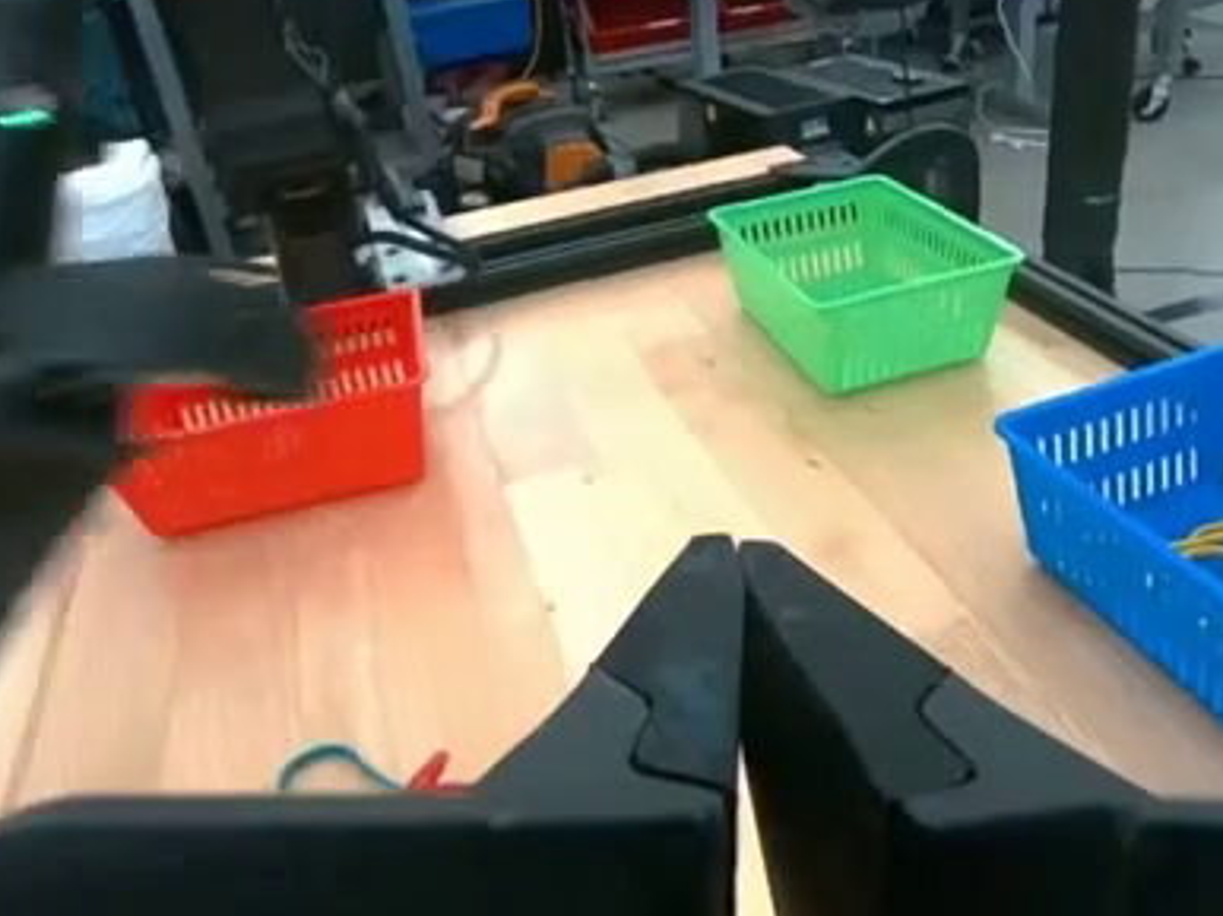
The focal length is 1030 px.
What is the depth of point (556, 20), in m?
4.39
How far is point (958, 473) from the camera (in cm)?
43.9
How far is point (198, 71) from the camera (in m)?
0.54
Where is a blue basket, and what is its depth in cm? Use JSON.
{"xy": [1215, 438], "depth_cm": 39.6}
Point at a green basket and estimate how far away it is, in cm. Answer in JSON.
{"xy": [863, 226], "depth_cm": 61.3}
